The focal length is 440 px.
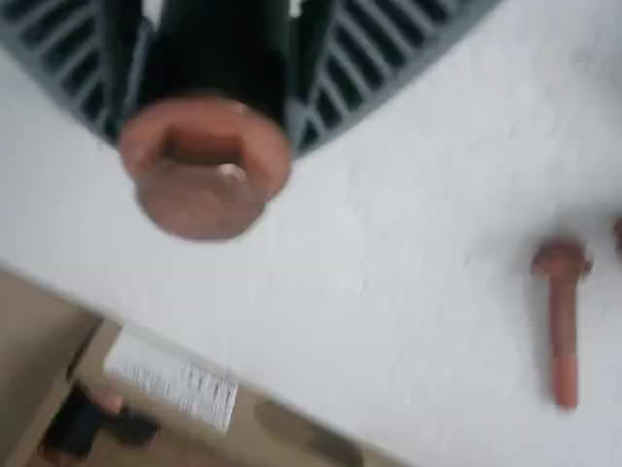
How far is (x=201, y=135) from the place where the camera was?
3.95 inches

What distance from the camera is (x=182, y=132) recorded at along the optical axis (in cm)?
10.0

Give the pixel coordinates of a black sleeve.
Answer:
[219, 50]

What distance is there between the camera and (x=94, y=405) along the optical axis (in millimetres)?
292

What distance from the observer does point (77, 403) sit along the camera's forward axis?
294 mm

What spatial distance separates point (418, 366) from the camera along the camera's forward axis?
0.278m

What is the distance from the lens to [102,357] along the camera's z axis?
11.95 inches

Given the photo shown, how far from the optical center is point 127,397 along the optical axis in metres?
0.290

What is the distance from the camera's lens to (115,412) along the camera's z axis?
0.289 m
